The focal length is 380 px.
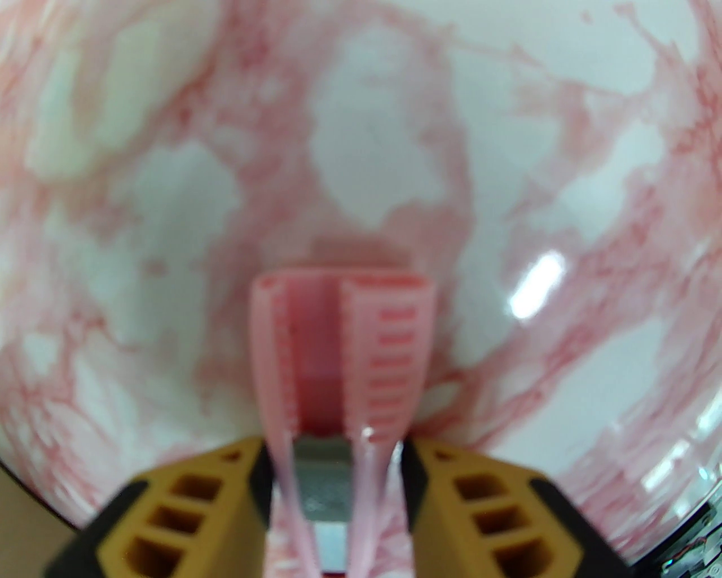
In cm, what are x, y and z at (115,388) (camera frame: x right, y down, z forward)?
(-6.8, 3.6, 9.5)

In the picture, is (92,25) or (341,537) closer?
(92,25)

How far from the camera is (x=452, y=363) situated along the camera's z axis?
8.1cm

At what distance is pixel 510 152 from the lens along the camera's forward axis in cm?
6.6

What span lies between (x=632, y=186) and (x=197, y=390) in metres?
0.12

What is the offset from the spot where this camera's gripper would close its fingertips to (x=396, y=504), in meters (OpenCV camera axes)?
(0.016, 0.024, 0.009)

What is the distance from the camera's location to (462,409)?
85 mm

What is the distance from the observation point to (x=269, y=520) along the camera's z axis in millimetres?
82

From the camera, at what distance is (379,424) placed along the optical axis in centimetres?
7.3

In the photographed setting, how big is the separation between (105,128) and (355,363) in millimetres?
77

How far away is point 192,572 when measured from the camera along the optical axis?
0.04m

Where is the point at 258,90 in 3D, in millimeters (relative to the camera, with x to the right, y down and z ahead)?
(-16, -36, 67)

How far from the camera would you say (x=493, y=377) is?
8.2cm

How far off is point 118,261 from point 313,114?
2.30 inches

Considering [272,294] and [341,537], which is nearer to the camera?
[272,294]

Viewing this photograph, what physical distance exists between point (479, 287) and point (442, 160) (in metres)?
0.03

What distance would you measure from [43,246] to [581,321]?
146 millimetres

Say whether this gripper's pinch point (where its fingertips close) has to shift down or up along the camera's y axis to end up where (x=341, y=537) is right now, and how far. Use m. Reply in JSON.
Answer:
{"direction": "down", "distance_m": 0.032}

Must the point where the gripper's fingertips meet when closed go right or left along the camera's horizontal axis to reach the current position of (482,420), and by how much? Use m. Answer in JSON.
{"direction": "right", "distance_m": 0.035}

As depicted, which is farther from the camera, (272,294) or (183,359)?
(183,359)

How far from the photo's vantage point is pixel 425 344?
0.221 ft

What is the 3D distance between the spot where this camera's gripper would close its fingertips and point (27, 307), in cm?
11.3

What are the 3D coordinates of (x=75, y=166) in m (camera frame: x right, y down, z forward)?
(-0.067, -0.027, 0.074)

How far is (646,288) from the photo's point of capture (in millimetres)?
71

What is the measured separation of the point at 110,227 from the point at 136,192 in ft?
0.04
